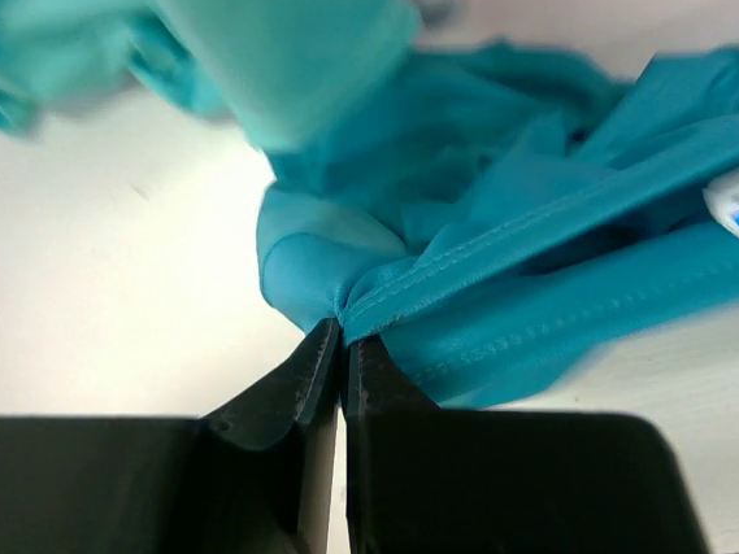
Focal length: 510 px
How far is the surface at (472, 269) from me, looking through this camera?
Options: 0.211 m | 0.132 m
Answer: 0.132 m
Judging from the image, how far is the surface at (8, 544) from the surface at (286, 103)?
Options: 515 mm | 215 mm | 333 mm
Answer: 215 mm
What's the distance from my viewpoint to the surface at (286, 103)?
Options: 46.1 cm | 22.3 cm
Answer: 22.3 cm
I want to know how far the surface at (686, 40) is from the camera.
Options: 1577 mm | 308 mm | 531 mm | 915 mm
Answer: 308 mm
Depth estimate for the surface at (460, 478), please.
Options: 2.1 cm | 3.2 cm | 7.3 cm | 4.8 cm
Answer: 3.2 cm
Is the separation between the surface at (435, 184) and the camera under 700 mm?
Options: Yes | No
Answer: Yes
